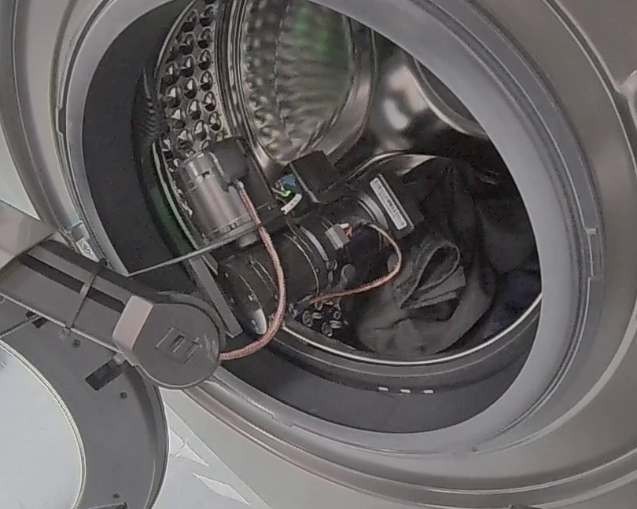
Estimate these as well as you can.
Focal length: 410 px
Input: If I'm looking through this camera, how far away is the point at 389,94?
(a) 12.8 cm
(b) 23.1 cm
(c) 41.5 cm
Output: c
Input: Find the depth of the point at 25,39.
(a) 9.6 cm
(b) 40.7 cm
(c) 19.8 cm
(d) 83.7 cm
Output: c
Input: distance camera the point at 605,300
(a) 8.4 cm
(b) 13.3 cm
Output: b
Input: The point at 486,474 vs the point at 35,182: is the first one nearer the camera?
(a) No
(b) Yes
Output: b
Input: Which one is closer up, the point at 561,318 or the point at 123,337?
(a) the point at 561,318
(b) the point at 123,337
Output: a
